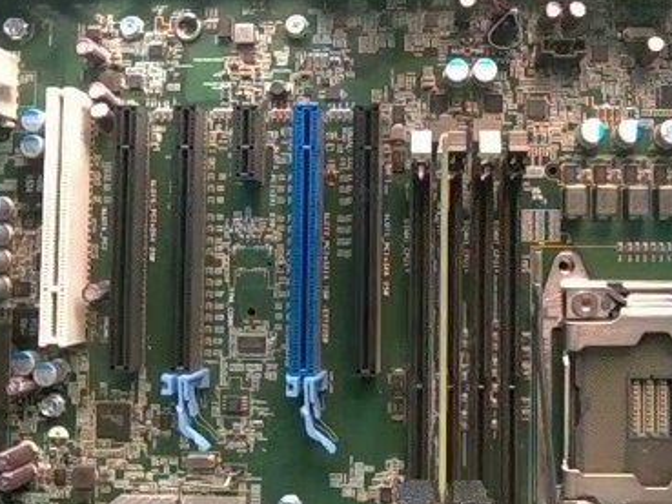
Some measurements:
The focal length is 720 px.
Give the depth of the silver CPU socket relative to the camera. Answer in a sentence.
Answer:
The distance from the camera to the silver CPU socket is 23.3 centimetres.
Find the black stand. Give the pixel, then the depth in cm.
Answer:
I can't find the black stand in this picture.
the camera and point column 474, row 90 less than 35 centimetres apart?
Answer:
Yes.
